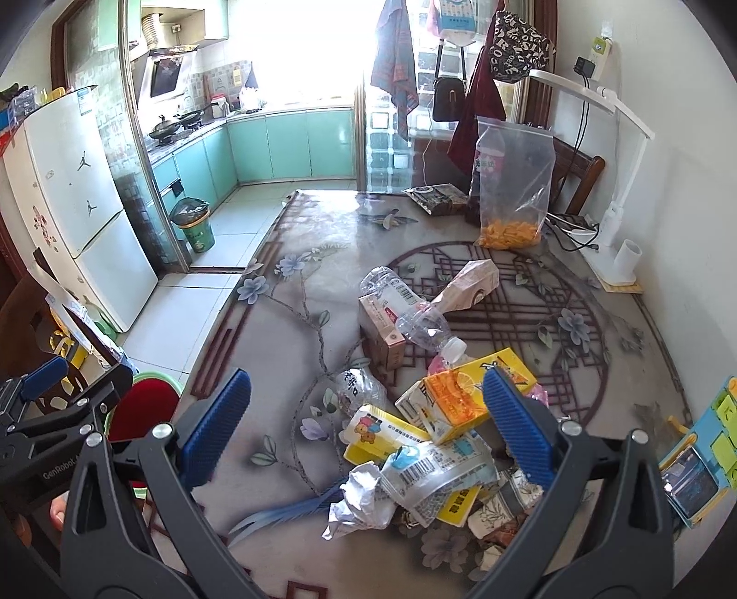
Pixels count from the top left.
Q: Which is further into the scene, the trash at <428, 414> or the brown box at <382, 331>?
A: The brown box
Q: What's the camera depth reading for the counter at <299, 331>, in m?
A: Approximately 0.406m
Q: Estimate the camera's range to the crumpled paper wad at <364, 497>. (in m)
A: Approximately 0.198m
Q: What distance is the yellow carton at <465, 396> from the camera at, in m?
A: Approximately 0.230m
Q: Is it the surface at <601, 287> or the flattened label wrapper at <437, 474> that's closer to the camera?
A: The flattened label wrapper at <437, 474>
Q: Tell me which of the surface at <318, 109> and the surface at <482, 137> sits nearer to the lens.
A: The surface at <482, 137>
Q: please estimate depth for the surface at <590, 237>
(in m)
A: Approximately 0.556m
